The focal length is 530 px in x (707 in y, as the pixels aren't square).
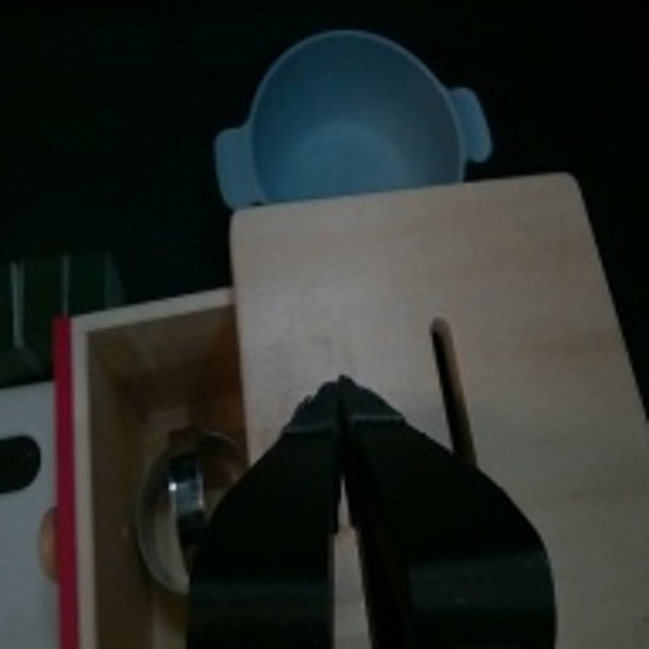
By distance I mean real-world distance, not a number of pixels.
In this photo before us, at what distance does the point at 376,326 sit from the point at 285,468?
105 mm

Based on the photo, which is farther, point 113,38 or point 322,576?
point 113,38

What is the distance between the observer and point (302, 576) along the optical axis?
71 millimetres

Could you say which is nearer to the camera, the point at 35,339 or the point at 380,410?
the point at 380,410

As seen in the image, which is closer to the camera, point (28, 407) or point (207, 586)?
point (207, 586)

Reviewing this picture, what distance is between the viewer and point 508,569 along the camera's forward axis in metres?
0.071

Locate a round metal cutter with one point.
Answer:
(177, 501)

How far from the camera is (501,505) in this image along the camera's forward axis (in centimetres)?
8.2

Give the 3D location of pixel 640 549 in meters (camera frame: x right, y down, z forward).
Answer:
(0.107, 0.057, 0.179)

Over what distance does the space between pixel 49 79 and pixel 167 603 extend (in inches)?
10.64

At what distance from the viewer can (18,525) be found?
264 mm

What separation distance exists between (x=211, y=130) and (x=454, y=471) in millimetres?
302

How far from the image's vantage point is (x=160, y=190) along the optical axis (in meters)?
0.335

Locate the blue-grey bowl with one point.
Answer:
(353, 116)

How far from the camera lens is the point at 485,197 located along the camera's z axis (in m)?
0.217

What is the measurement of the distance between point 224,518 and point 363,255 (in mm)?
133

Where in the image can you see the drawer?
(130, 647)

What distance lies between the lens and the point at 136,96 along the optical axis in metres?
0.357

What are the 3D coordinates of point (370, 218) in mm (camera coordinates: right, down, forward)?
(18, -31, 209)

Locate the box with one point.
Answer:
[505,359]

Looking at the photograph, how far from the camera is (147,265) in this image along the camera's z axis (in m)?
0.318
